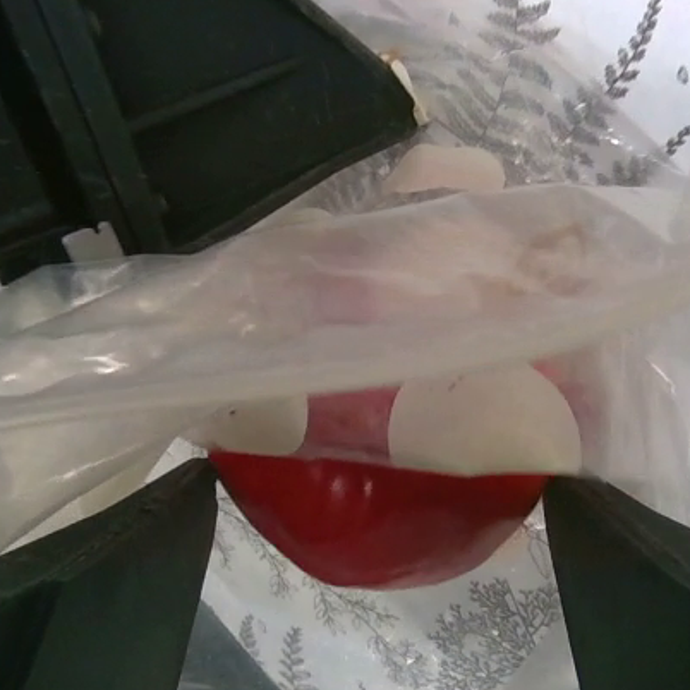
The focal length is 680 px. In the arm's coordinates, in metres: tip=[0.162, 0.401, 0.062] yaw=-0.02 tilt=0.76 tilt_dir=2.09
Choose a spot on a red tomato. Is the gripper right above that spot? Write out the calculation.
Red tomato: pixel (357, 524)
Spot straight below the gripper: (380, 473)
Error right in the picture ≈ 0.010 m (measured parallel to the ground, though from here the point appears left of the landing spot)
Error up in the picture ≈ 0.002 m
Picture right, in the arm's axes = (cos(yaw), sin(yaw)) = (cos(-0.02), sin(-0.02)) = (1.000, -0.020)
Picture up, in the arm's axes = (-sin(yaw), cos(yaw)) = (0.020, 1.000)
Move = error right × picture right + error up × picture up = 0.010 × (1.000, -0.020) + 0.002 × (0.020, 1.000) = (0.010, 0.002) m
Goal = tip + move = (0.162, 0.401) + (0.010, 0.002) = (0.172, 0.403) m
Distance to move = √(0.010² + 0.002²) = 0.010 m
Lined up (within 0.02 m)? 0.010 < 0.02, so yes
